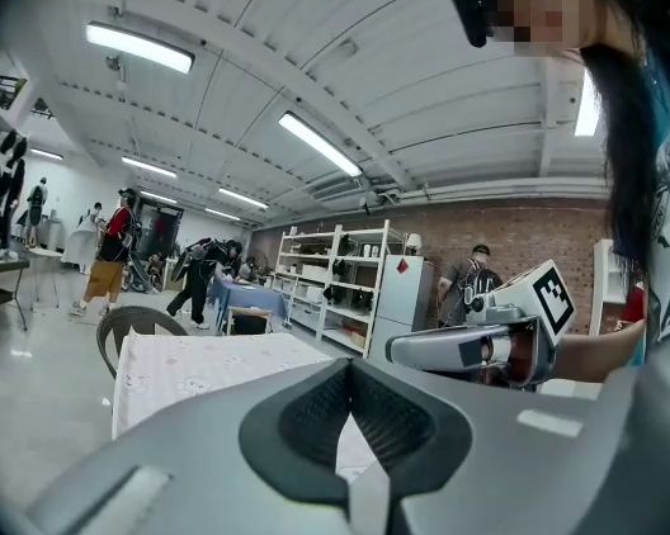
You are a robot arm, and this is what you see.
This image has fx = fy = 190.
> Distance of the tablecloth located at column 199, row 373 from the lens? Use m. Leave out the unit.
0.45
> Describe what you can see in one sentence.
In a large, bright room with strip lights on a white ceiling, several people stand or move around near cloth-covered tables, white shelves and a refrigerator against a brick wall, with dark gripper fingers in the foreground.
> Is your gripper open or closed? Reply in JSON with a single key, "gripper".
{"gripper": "open"}
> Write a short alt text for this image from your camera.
Wide-angle gripper view of a busy workshop-like room with people, covered tables and white shelving.
> From the camera, how far is the spot at column 265, row 236? Use m. Leave out the unit.
5.44
